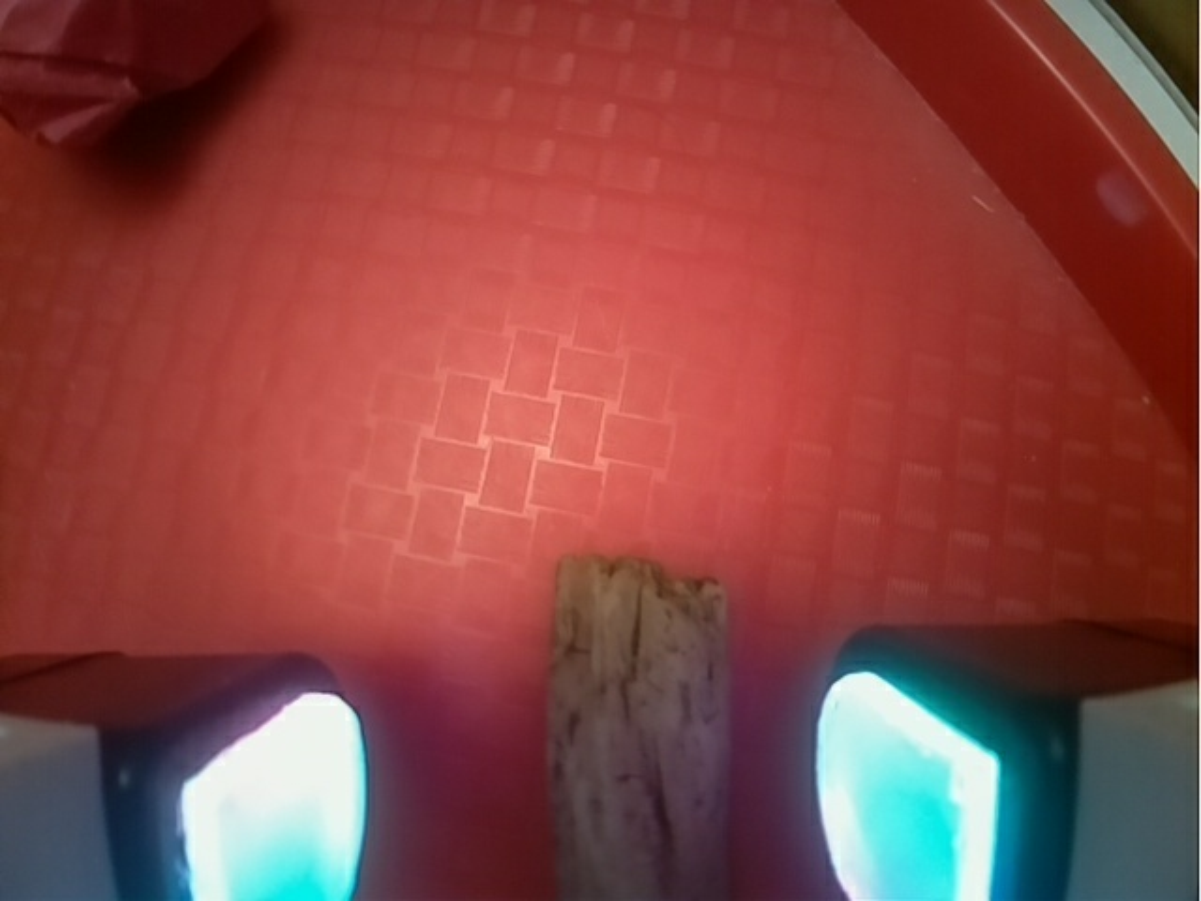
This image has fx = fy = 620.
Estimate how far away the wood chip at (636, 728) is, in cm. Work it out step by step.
Real size ≈ 2.3 cm
Endpoints: (548, 728), (727, 728)
Size in the image = 727 − 548 = 179 px
Depth = focal length × real size ÷ size in the image = 620 × 2.3 ÷ 179 = 8.0 cm
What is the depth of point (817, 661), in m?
0.088
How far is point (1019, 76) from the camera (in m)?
0.086
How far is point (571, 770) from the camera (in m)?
0.076
